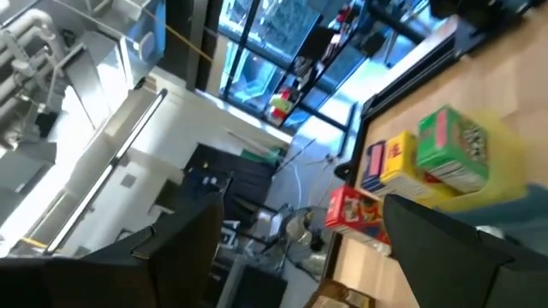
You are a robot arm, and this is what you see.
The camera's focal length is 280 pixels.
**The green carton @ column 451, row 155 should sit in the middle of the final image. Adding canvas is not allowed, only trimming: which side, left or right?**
left

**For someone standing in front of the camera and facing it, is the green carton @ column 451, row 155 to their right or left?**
left

